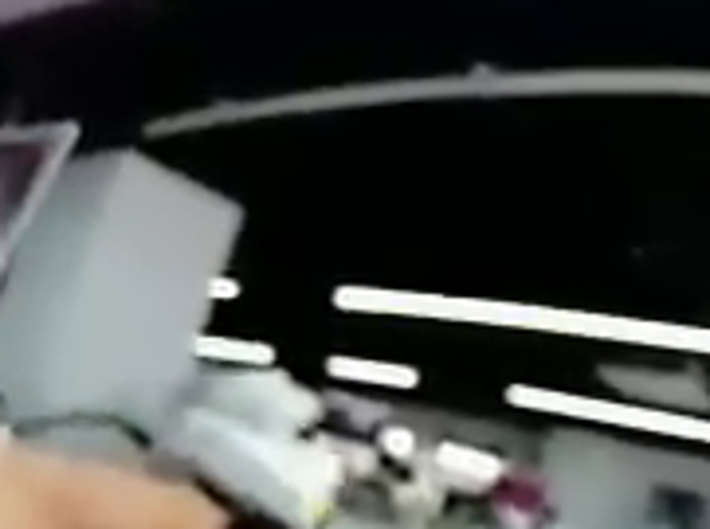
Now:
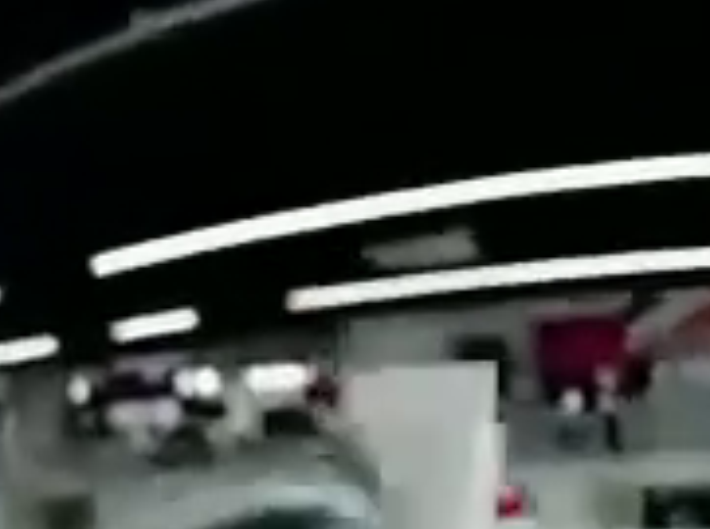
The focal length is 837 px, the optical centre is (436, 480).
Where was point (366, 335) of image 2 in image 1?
[571, 450]
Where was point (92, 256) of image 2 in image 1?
[340, 287]
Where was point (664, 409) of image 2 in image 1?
out of view
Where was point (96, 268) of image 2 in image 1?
[339, 299]
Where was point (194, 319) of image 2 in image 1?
[413, 380]
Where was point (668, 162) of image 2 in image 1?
out of view
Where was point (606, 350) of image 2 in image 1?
out of view
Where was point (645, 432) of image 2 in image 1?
out of view
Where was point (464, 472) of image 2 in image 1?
out of view
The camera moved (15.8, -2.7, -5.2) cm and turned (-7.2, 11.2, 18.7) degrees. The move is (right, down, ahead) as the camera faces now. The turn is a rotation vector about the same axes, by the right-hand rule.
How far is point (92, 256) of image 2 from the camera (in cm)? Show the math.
Match in image 1: (340, 287)
Lens distortion: too large to triangulate
Estimated depth ~ 519.1 cm
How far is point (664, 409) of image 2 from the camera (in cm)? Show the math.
Match in image 1: out of view, so can't triangulate
Estimated depth ~ 476.9 cm
